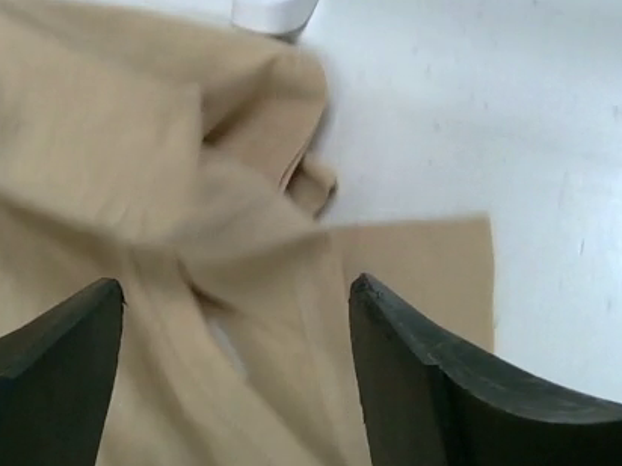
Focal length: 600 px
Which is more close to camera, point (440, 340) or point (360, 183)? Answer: point (440, 340)
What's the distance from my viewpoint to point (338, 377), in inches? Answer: roughly 9.2 inches
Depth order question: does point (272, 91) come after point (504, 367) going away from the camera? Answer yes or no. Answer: yes
